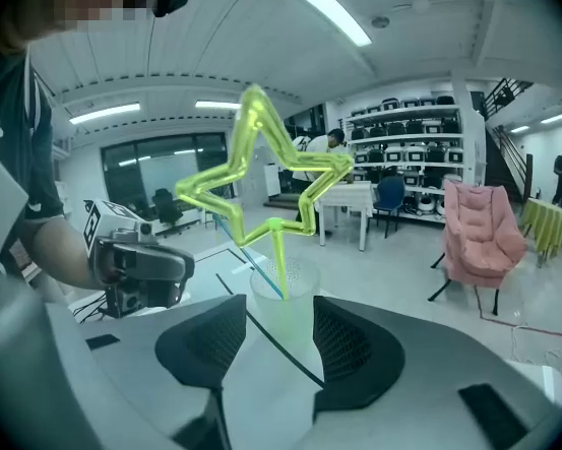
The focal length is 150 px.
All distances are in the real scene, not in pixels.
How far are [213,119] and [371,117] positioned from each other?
406.2 cm

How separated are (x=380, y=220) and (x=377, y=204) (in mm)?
607

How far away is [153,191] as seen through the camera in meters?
3.36

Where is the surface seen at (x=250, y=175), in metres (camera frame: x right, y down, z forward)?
(-0.941, -1.530, 4.556)

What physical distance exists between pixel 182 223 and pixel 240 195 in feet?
6.14

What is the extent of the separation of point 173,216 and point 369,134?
4581mm

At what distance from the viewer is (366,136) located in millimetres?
2292

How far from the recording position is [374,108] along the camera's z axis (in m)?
2.01

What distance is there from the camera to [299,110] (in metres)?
3.52

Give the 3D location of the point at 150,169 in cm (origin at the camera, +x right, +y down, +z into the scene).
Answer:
(-342.9, -144.7, 321.3)

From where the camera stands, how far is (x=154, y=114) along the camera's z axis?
2433 millimetres

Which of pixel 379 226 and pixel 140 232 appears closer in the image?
pixel 140 232

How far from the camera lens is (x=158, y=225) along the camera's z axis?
10.802 ft

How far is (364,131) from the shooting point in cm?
227.1

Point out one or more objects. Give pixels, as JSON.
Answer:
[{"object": "green star stick", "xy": [276, 254]}]

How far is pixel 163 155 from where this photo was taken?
3.34 meters

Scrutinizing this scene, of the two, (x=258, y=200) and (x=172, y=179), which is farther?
(x=258, y=200)

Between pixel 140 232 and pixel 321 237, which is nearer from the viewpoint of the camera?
pixel 140 232
